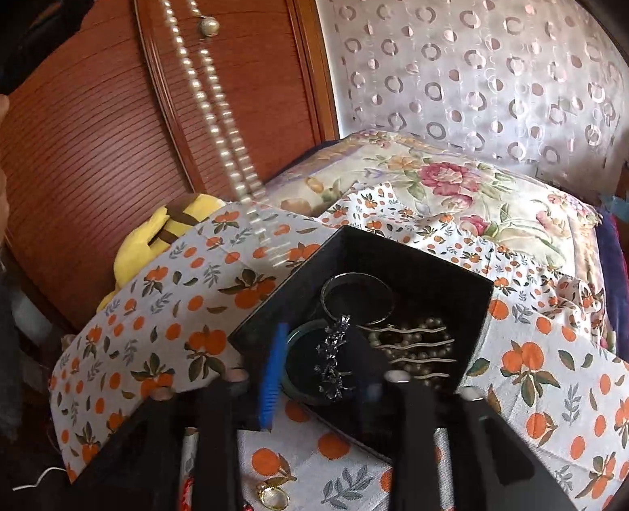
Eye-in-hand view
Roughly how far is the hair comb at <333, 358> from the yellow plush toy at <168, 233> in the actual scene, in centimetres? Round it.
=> 54 cm
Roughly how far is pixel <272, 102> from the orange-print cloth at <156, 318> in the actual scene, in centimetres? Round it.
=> 102 cm
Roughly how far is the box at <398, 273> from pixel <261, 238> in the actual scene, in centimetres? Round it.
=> 18 cm
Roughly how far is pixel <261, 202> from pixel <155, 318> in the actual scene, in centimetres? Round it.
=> 60 cm
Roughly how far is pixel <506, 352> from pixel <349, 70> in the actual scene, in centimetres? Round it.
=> 224 cm
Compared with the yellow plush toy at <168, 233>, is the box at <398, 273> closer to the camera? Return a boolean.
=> True
